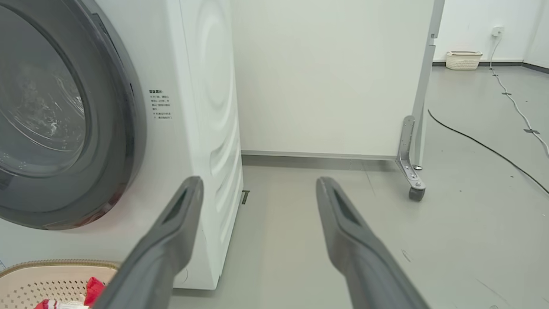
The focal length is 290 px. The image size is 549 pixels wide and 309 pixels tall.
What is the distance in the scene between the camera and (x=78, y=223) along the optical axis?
46.3cm

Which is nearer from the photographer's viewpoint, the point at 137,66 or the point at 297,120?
the point at 137,66

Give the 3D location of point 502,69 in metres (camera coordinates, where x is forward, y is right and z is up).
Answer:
(2.619, 1.949, 0.730)

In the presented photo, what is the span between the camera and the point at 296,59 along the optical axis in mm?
920

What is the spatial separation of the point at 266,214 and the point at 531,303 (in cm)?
61.7

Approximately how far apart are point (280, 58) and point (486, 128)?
3.792 feet

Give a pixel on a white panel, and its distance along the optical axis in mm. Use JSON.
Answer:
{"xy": [331, 47], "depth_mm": 897}

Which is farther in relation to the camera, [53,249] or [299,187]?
[299,187]

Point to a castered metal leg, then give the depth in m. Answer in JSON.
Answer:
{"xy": [404, 153], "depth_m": 1.040}

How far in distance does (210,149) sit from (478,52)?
3057mm

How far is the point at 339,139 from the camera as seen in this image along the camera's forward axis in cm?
104.4

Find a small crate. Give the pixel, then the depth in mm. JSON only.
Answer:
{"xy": [463, 59], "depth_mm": 2683}

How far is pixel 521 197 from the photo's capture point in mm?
953

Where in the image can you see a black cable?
(531,177)

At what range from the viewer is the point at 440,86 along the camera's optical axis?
2161mm

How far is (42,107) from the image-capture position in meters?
0.465

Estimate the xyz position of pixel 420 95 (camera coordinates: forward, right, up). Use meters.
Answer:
(0.949, 0.453, 0.182)

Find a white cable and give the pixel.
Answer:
[530, 130]

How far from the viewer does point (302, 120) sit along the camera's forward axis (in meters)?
1.016

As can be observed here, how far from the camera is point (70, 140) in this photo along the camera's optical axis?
0.476 m

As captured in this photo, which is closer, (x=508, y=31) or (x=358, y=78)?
(x=358, y=78)

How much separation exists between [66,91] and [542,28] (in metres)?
3.501
